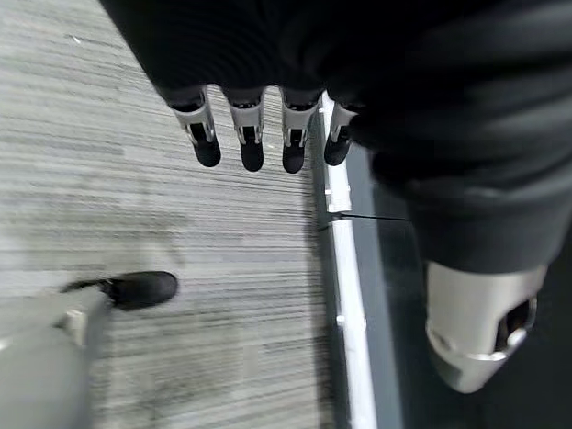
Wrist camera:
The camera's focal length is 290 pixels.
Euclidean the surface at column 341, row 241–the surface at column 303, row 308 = 198mm.
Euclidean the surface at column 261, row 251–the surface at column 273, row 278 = 69mm.
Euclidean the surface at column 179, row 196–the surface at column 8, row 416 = 470mm.
